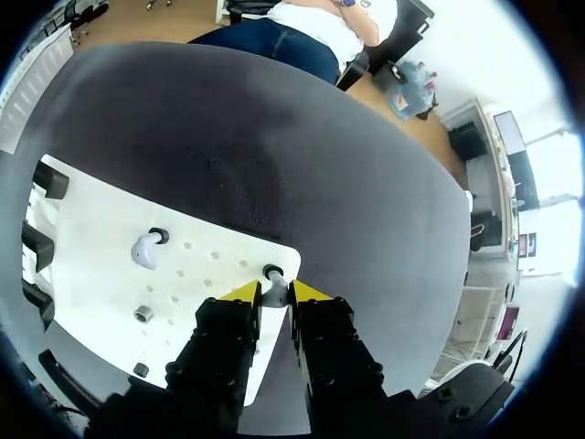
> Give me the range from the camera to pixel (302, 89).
0.170 m
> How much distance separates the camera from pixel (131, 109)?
0.119 m
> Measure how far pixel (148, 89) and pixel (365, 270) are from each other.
0.271 m
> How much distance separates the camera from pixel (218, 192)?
0.134 m
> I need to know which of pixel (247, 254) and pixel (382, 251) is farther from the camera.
pixel (382, 251)
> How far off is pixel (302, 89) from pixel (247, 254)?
0.168 m
